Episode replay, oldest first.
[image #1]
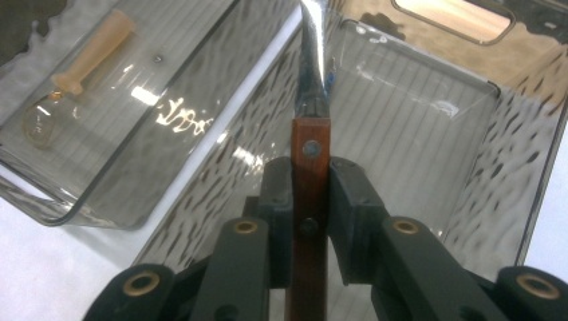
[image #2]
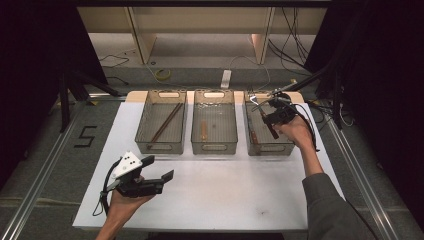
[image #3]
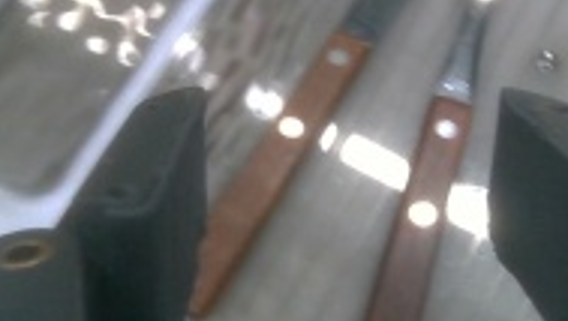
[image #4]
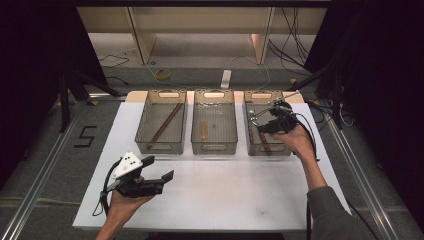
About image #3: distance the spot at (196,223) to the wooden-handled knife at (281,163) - 10.9 centimetres
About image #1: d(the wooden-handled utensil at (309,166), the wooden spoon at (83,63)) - 24.0 centimetres
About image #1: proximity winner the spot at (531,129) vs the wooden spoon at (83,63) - The spot at (531,129)
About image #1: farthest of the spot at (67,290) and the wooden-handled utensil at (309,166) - The spot at (67,290)
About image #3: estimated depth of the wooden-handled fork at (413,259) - 19.8 centimetres
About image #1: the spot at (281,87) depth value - 19.6 centimetres
